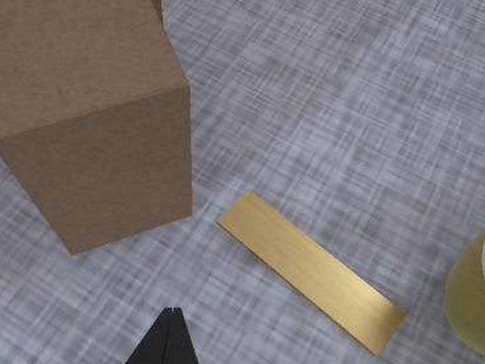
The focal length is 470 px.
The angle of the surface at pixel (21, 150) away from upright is 0°.
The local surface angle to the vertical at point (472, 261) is 2°.
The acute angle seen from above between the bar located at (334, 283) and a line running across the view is 41°.
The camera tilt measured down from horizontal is 61°.
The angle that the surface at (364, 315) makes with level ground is 0°.
